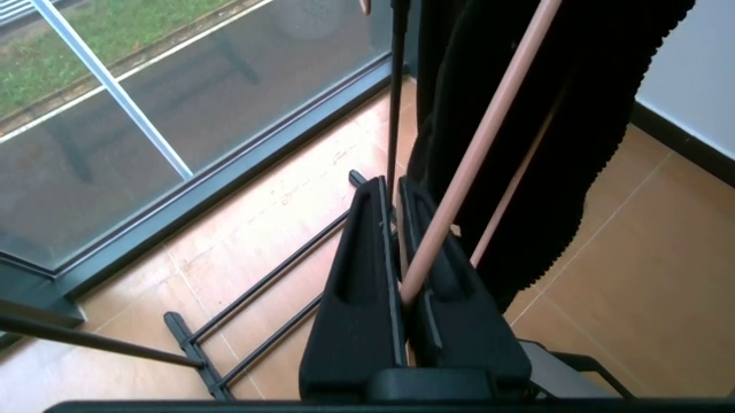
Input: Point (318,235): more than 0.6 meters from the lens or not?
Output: yes
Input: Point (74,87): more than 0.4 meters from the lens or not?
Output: yes
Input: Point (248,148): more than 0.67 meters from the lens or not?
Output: yes
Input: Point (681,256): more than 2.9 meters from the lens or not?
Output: no
